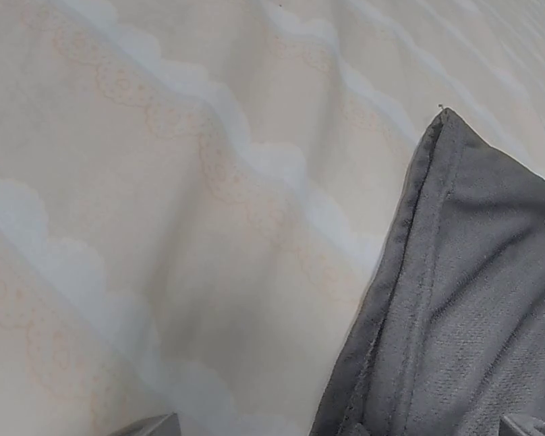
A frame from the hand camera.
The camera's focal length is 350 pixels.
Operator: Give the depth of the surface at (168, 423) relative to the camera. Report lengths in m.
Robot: ~0.081 m
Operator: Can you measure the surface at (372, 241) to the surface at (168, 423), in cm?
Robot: ~9.5 cm
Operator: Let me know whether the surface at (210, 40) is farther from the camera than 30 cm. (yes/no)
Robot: no
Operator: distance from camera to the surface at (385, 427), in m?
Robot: ~0.096 m
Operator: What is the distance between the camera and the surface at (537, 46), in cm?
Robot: ~34.2 cm
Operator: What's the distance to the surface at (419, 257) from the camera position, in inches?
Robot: ~5.1 in
